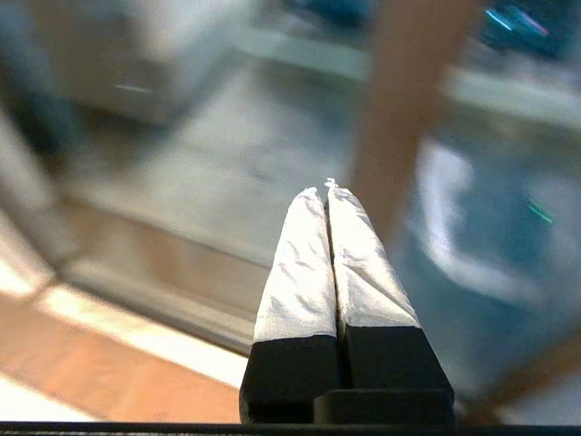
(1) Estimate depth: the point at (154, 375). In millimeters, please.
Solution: 1150 millimeters from the camera.
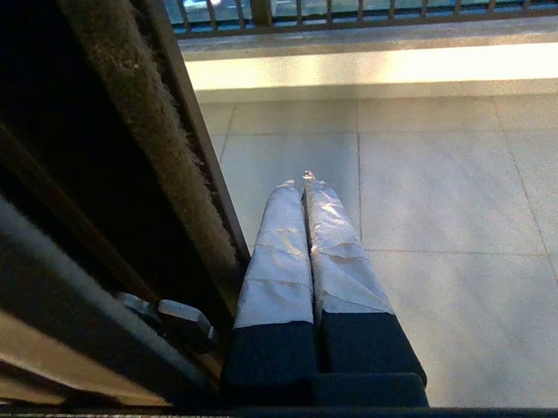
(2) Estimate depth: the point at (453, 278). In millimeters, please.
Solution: 1219 millimeters from the camera.
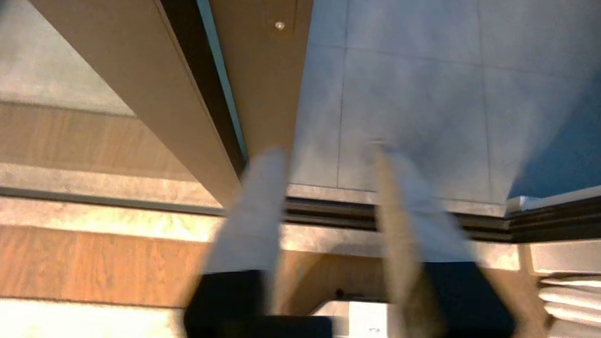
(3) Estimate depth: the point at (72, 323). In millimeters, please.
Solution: 1057 millimeters from the camera.
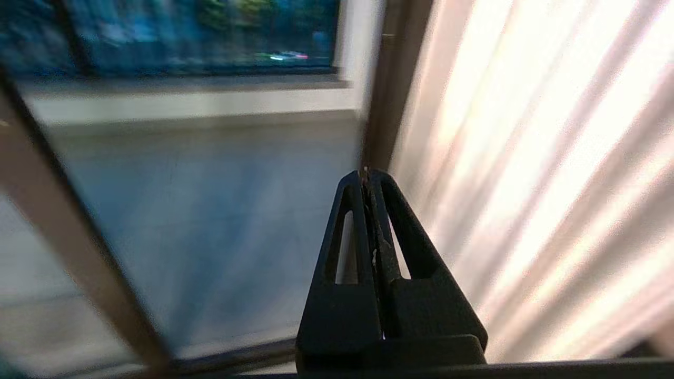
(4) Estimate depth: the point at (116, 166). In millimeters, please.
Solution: 1792 millimeters from the camera.
